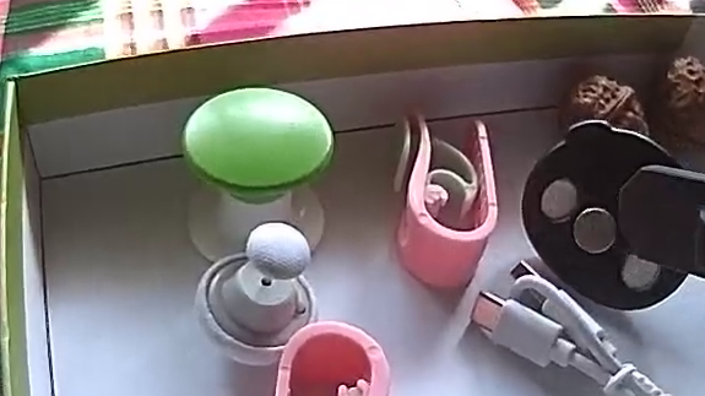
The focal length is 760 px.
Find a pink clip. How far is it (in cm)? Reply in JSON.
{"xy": [449, 213], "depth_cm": 18.3}
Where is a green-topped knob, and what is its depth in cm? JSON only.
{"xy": [251, 141], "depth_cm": 16.3}
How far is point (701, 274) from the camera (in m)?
0.125
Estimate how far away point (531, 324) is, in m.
0.164
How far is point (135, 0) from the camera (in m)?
0.247
